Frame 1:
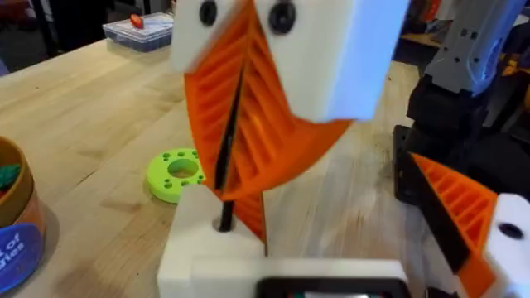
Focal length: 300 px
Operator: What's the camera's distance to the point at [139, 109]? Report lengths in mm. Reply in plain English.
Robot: The z-distance from the camera to the point at [139, 109] is 517 millimetres.
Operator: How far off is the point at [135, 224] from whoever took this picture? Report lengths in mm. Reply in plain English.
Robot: In this image, the depth of the point at [135, 224] is roughly 334 millimetres.
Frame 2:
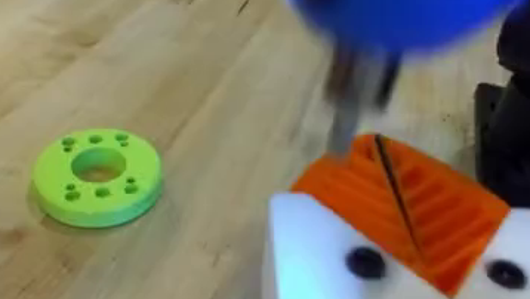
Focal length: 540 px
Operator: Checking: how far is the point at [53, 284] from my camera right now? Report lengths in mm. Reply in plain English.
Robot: The point at [53, 284] appears at a camera distance of 322 millimetres.
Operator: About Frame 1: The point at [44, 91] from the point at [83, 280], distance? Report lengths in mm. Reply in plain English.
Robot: distance from the point at [44, 91] to the point at [83, 280] is roughly 399 millimetres
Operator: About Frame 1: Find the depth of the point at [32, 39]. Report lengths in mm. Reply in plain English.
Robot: The point at [32, 39] lies at roughly 2785 millimetres from the camera.
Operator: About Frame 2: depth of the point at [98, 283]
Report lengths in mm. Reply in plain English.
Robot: The depth of the point at [98, 283] is 328 millimetres.
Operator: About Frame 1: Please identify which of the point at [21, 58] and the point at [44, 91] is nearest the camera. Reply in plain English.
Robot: Between the point at [21, 58] and the point at [44, 91], the one that comes first in depth is the point at [44, 91].
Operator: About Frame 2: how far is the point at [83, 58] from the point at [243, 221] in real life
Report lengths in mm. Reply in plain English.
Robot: A string stretched from the point at [243, 221] to the point at [83, 58] would measure 255 millimetres.
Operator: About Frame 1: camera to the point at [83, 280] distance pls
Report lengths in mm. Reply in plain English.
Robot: Relative to the camera, the point at [83, 280] sits at a depth of 278 millimetres.
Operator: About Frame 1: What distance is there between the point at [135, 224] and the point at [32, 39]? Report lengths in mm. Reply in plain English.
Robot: A straight line from the point at [135, 224] to the point at [32, 39] would be 3347 millimetres long.
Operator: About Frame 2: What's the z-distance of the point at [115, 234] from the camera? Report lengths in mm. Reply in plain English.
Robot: The z-distance from the camera to the point at [115, 234] is 359 millimetres.
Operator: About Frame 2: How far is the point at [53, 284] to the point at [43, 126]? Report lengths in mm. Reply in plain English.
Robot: The distance separating the point at [53, 284] and the point at [43, 126] is roughly 159 millimetres.
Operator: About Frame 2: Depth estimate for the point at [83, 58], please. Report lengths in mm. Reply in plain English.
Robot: The point at [83, 58] appears at a camera distance of 521 millimetres.
